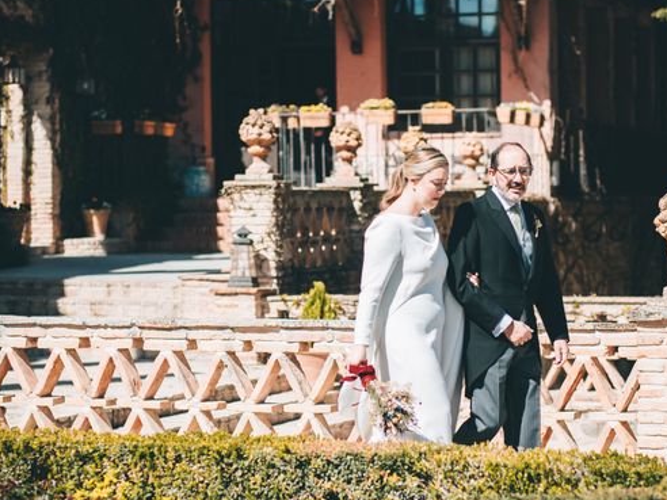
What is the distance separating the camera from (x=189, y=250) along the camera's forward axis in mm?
22131

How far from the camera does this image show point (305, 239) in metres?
15.9

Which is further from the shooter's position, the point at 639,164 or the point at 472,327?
the point at 639,164

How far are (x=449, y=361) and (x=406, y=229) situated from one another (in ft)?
2.23

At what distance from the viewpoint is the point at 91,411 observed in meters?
8.78

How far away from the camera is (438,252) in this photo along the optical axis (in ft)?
23.1

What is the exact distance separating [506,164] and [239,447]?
1843mm

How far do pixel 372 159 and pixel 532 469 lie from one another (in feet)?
48.8

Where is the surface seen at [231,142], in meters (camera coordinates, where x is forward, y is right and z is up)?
(23.86, -1.62, 1.70)

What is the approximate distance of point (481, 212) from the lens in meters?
7.21

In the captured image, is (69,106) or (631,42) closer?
(69,106)

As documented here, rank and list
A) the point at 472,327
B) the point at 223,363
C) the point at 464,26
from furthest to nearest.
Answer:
the point at 464,26
the point at 223,363
the point at 472,327

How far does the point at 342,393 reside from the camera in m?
7.01

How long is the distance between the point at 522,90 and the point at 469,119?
1.06 metres

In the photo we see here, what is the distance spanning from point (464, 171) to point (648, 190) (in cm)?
652

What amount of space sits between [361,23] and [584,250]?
490cm

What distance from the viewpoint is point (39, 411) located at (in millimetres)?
8935

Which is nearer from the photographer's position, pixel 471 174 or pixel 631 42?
pixel 471 174

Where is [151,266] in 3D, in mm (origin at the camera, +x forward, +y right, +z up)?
(18883, -2289, -204)

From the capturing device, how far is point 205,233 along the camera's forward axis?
22.3 m

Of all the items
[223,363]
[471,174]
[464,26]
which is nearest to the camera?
[223,363]

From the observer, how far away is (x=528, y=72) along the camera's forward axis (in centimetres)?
2194

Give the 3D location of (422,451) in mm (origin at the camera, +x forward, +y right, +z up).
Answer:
(6678, 396, -900)
